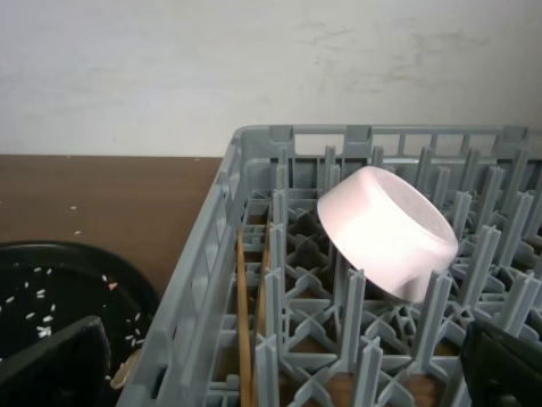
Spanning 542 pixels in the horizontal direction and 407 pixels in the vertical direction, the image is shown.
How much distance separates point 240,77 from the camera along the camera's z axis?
0.58m

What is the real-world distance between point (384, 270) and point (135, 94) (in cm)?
51.1

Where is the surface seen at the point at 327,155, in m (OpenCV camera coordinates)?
(0.073, -0.062, 0.470)

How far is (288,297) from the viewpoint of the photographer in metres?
0.32

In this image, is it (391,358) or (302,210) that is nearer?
(391,358)

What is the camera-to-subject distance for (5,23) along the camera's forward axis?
22.41 inches

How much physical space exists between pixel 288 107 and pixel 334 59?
0.10 m

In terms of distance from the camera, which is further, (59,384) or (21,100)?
(21,100)

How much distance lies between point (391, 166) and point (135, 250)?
316 millimetres

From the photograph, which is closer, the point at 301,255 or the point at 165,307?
the point at 165,307

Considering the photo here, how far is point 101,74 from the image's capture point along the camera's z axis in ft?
1.95

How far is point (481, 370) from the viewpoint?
0.09 m

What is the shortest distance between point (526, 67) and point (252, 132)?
42.3 cm

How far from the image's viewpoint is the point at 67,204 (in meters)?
0.52

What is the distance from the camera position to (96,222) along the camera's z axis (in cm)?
47.2

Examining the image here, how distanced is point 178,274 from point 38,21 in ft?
1.81

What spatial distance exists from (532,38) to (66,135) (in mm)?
755

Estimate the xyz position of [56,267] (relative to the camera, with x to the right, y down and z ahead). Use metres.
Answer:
(-0.222, 0.066, 0.385)

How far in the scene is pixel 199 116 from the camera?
615mm

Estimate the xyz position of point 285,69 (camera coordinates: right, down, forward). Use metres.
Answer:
(0.023, -0.205, 0.565)

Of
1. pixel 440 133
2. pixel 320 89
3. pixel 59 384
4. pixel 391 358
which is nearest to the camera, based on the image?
pixel 59 384

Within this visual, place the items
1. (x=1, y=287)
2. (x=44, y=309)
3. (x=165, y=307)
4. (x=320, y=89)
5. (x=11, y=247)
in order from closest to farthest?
(x=165, y=307) → (x=44, y=309) → (x=1, y=287) → (x=11, y=247) → (x=320, y=89)

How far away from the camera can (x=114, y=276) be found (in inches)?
14.37
